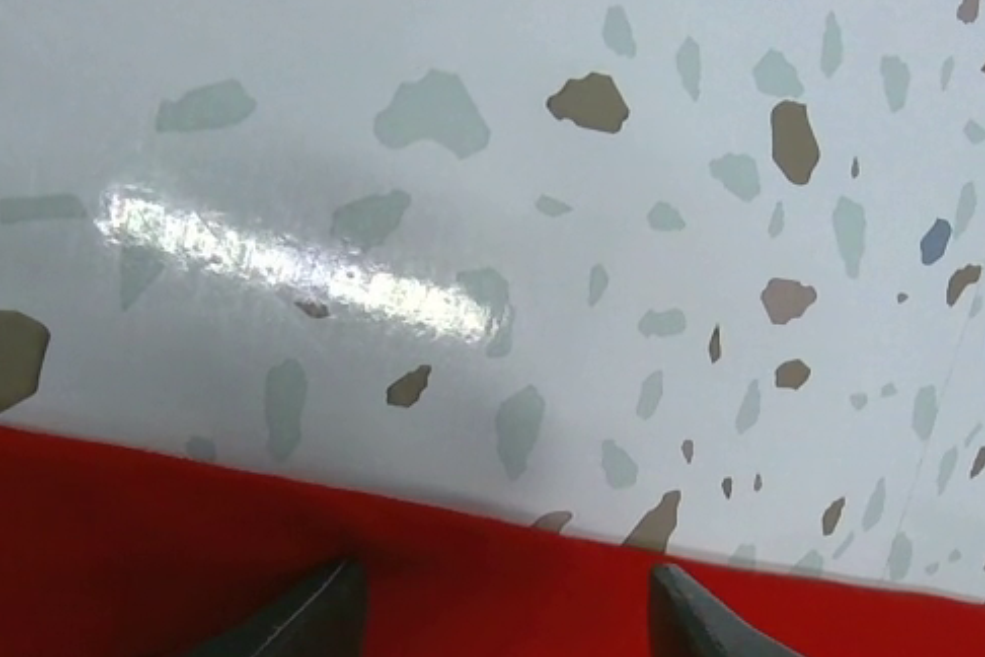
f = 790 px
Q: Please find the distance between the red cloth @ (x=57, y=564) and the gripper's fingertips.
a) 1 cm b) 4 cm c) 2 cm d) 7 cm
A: d
